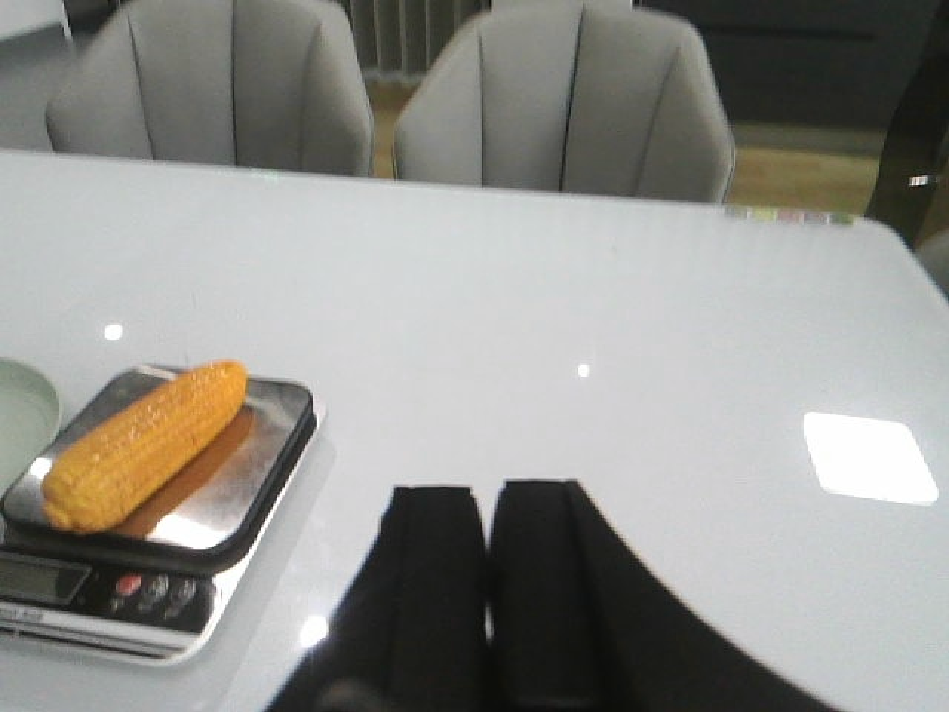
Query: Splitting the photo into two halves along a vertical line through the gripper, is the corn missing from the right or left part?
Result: right
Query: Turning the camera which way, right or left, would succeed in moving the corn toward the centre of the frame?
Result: left
